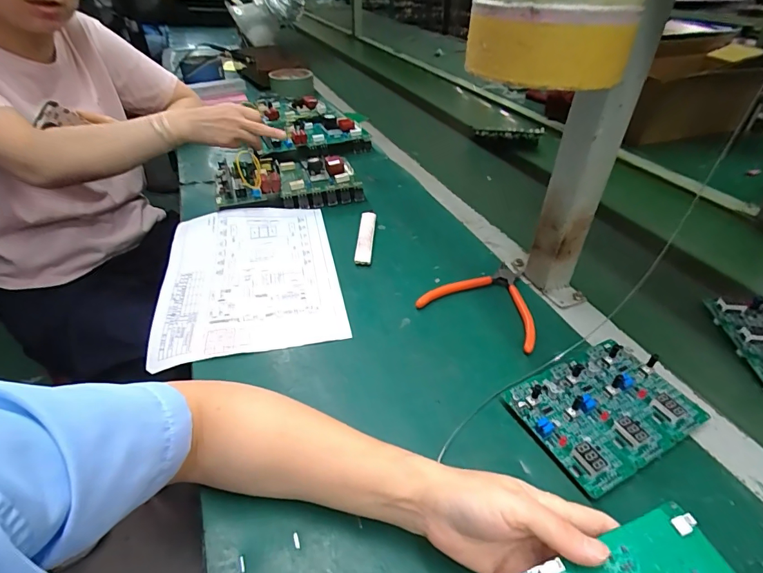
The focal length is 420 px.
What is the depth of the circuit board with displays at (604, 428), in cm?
37.5
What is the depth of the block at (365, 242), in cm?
59.2
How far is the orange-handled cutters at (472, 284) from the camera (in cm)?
50.2
